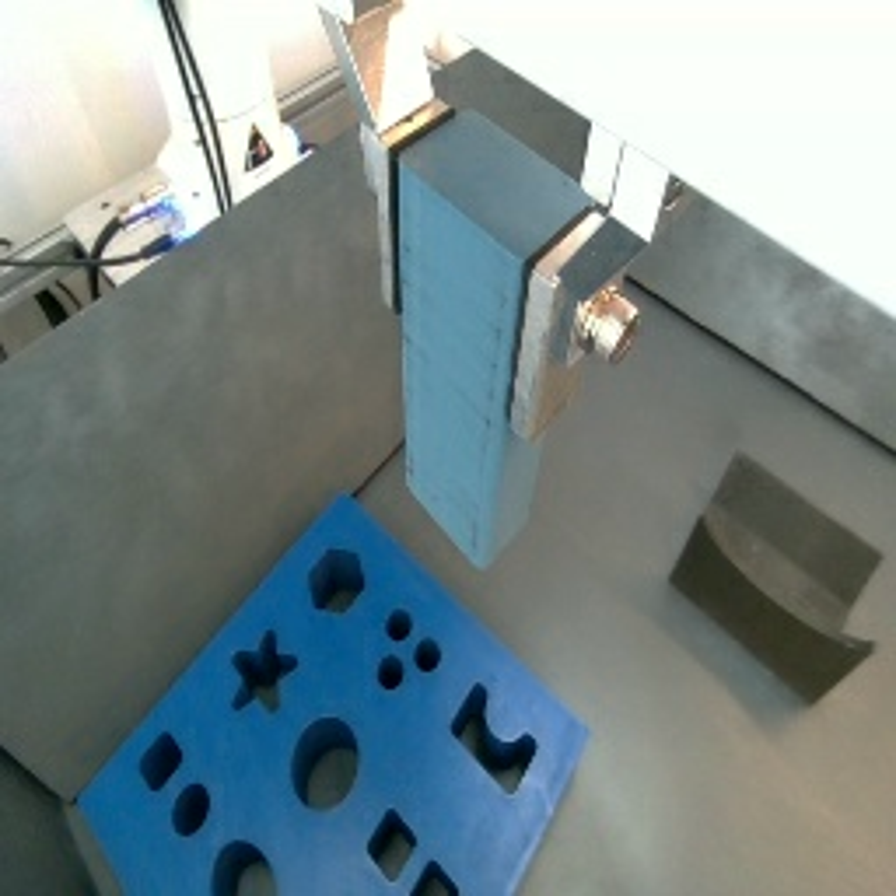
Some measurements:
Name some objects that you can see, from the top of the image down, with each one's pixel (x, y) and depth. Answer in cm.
- dark gray curved block: [761, 561], 44.9 cm
- blue shape sorting board: [351, 729], 35.2 cm

